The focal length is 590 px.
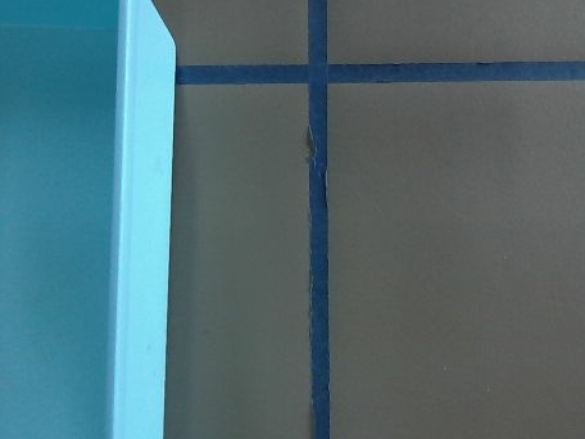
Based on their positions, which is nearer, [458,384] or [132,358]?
[132,358]

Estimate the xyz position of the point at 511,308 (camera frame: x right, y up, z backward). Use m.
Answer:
(0.120, -0.049, -0.321)

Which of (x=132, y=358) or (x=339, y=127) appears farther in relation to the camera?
(x=339, y=127)

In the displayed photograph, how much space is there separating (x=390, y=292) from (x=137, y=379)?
5.43 inches

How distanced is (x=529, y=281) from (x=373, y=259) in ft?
0.283

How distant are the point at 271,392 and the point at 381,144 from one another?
14.9cm

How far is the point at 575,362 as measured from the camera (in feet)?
1.049

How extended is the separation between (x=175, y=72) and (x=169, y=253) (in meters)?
0.099

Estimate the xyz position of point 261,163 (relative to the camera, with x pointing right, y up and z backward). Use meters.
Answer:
(-0.017, 0.031, -0.326)

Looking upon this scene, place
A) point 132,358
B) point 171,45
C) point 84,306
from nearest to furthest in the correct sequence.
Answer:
point 132,358
point 171,45
point 84,306

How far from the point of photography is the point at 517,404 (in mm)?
322

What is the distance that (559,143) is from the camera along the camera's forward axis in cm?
31.6

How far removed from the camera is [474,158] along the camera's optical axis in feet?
1.046

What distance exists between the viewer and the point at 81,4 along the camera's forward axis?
0.295 metres

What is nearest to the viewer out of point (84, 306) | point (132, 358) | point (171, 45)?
point (132, 358)

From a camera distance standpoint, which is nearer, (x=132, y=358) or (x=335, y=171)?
(x=132, y=358)

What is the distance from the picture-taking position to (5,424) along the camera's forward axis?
13.20 inches

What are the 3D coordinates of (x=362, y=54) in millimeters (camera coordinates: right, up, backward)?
(38, 90, -320)

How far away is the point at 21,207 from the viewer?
1.087 feet

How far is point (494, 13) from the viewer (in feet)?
1.035

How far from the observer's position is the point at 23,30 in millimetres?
328

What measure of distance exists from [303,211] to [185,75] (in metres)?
0.098

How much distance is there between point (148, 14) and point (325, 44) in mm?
105
